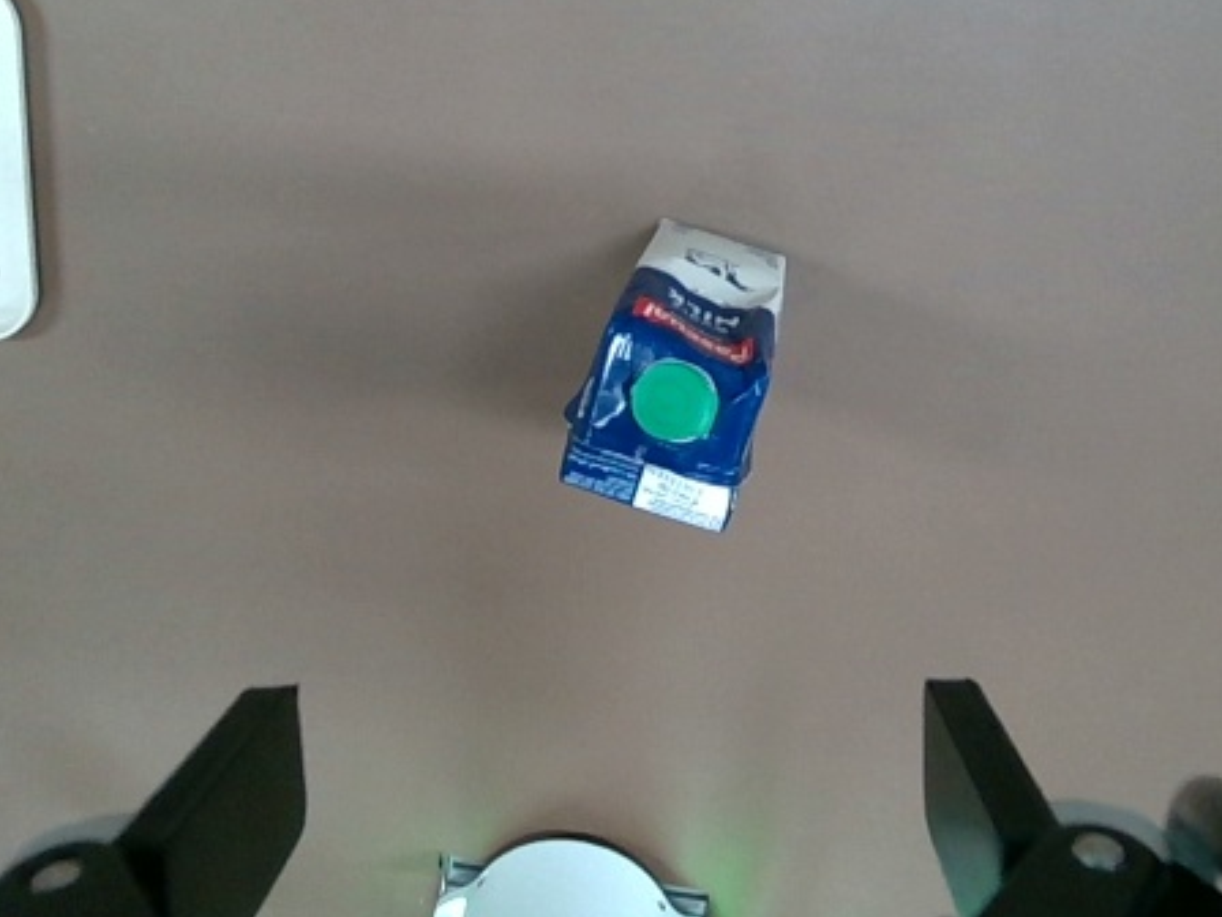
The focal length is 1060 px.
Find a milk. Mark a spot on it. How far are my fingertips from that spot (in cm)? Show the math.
Where the fingertips would meet: at (613, 699), depth ≈ 16.4 cm
Milk: at (677, 405), depth ≈ 41.8 cm
Ahead = object depth − fingertip depth = 41.8 − 16.4 = 25.4 cm
Right of the fingertips ≈ 0.9 cm
Down from the fingertips ≈ -2.4 cm
Distance = √(ahead² + right² + down²) = √(25.4² + 0.9² + (-2.4)²) = 25.5 cm
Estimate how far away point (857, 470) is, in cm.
64.1
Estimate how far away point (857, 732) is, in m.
0.689
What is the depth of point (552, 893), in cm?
68.4
